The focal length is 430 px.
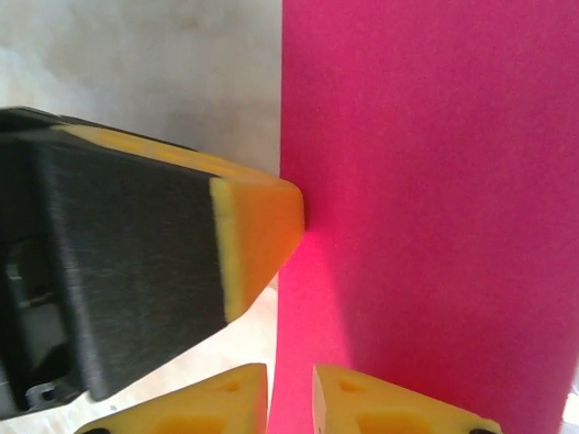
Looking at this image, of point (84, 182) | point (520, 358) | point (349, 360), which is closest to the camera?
point (84, 182)

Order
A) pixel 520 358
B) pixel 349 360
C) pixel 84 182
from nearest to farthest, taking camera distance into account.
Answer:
pixel 84 182
pixel 520 358
pixel 349 360

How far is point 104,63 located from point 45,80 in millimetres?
39

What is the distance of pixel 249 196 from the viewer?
9.7 cm

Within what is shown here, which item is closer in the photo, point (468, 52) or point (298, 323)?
point (468, 52)

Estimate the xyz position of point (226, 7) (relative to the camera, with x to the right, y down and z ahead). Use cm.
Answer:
(-1.8, -6.1, 12.5)

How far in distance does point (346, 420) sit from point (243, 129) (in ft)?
0.296

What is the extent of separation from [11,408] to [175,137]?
91mm

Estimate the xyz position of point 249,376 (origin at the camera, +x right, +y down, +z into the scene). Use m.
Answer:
(-0.008, 0.030, 0.082)

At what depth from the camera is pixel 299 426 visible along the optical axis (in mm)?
144

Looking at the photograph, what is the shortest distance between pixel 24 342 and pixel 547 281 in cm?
11.2

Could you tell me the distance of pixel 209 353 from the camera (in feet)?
0.524

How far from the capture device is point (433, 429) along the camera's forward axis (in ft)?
0.208

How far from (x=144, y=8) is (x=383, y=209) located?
0.102 meters

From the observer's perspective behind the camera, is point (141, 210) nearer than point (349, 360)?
Yes

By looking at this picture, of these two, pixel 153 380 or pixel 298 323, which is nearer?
pixel 298 323

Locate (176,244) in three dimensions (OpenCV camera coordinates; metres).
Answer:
(-0.023, 0.005, 0.086)

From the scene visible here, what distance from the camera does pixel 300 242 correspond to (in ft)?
0.423

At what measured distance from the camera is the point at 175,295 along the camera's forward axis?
0.089 metres

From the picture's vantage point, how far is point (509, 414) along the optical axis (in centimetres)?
10.8

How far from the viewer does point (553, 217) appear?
9.4 centimetres

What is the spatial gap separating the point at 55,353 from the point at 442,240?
0.298ft

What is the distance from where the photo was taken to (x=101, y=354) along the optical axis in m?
0.084
